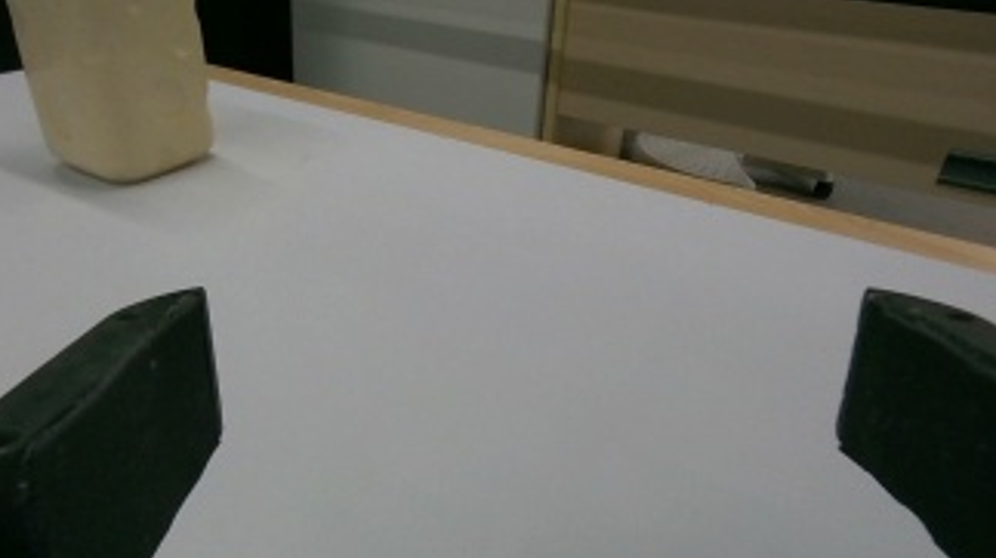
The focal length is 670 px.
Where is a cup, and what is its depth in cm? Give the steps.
Position in the image: (106, 29)
Edge pixels: (32, 87), (202, 58)
Apparent size = √((202 − 32)² + (87 − 58)²) = 172 px
Actual size ≈ 9.7 cm
Distance = focal length × actual size / apparent size = 670 × 9.7 / 172 = 37.8 cm
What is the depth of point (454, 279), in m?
0.324
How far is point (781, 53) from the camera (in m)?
1.290
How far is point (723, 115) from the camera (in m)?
1.401
